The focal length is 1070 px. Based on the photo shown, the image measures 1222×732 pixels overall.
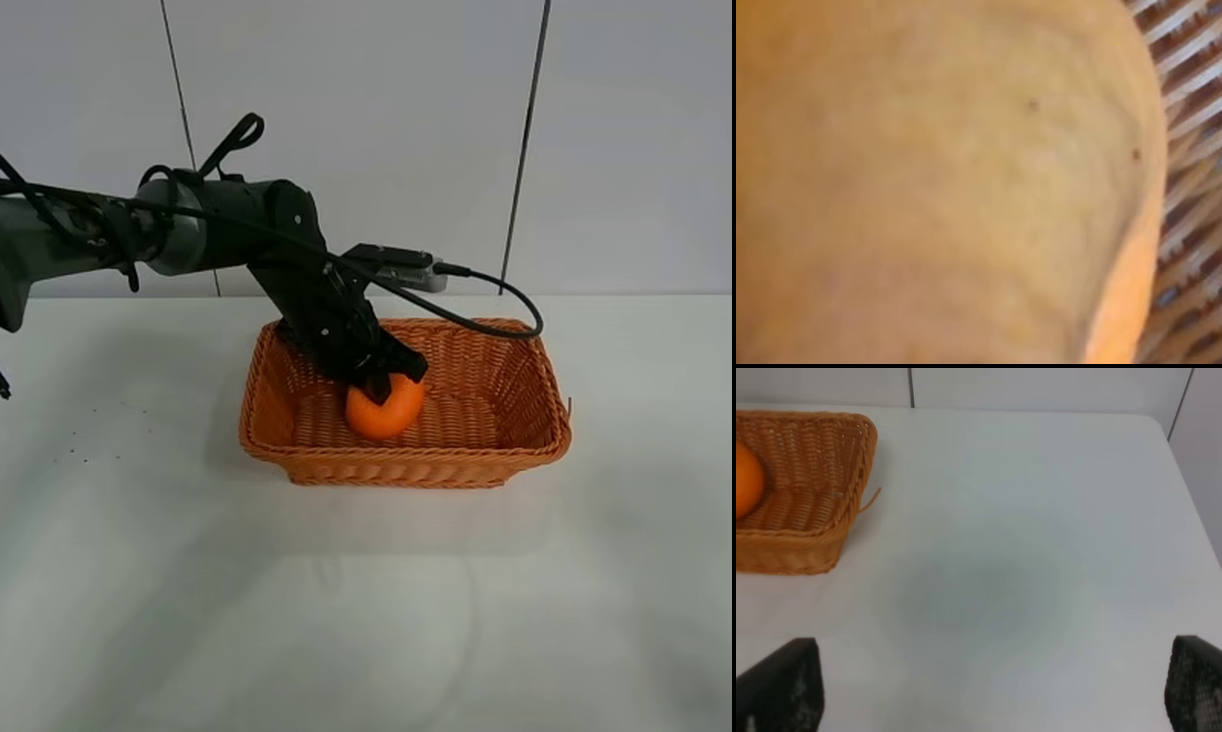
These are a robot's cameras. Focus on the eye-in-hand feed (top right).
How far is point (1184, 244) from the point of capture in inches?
7.53

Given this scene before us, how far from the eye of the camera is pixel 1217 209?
192 mm

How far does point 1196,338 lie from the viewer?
193mm

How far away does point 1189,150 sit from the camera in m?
0.19

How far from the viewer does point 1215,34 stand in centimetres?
18.9

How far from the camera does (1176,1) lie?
0.617 ft
